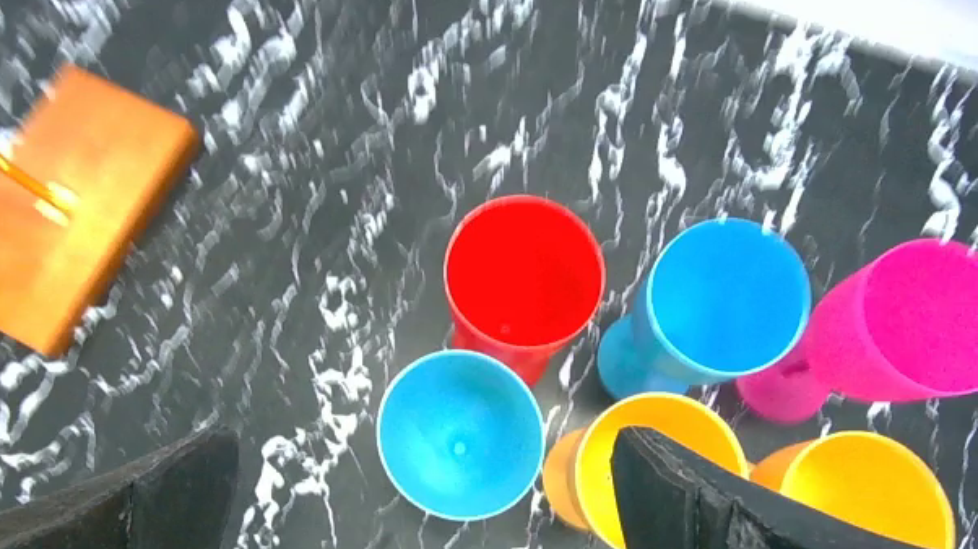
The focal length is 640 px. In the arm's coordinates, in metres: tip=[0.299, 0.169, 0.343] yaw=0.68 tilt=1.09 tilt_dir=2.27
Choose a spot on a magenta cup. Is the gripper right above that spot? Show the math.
Magenta cup: pixel (892, 335)
Where the gripper would land: (452, 475)
Offset right in the picture ≈ 0.249 m
Offset up in the picture ≈ 0.075 m
Picture right, in the arm's axes = (cos(yaw), sin(yaw)) = (cos(0.68), sin(0.68)) = (0.778, 0.629)
Picture up, in the arm's axes = (-sin(yaw), cos(yaw)) = (-0.629, 0.778)
Move = offset right × picture right + offset up × picture up = 0.249 × (0.778, 0.629) + 0.075 × (-0.629, 0.778) = (0.147, 0.215) m
New position = tip + move = (0.299, 0.169) + (0.147, 0.215) = (0.446, 0.384) m
Length of the move = √(0.147² + 0.215²) = 0.260 m
Lined up (within 0.02 m)? 0.260 ≥ 0.02, so no
